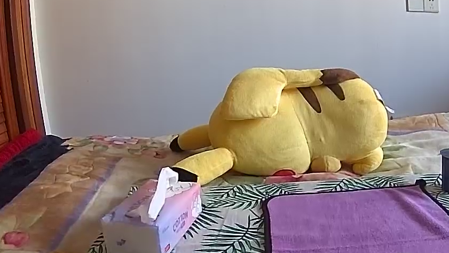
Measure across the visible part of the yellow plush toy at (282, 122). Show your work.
True span ≈ 44.2 cm
Edges: (193, 128), (387, 115)
Apparent span = √((387 - 193)² + (128 - 115)²) = 194 px
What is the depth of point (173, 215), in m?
0.49
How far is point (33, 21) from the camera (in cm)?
161.7
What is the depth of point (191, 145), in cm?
93.4
